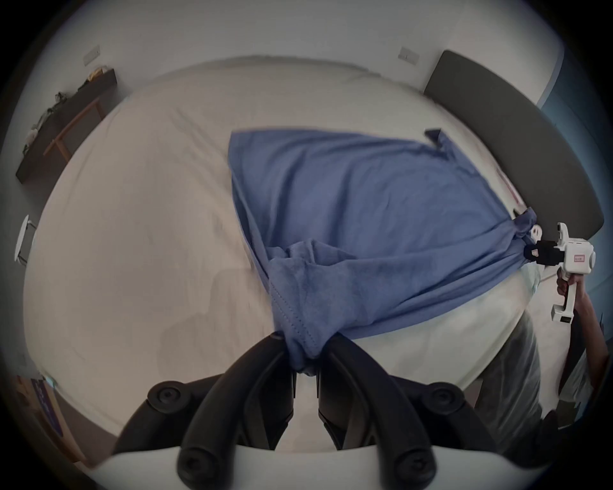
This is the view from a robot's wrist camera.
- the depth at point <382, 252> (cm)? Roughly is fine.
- Roughly 20 cm from the viewpoint.
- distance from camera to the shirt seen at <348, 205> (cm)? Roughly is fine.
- Roughly 22 cm.
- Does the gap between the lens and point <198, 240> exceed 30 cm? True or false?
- False.
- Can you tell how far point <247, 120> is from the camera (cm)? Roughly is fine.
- Somewhere near 26 cm.
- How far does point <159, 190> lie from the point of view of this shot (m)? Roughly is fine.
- Approximately 0.18 m.
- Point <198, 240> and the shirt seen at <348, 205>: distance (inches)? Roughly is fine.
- approx 7 in
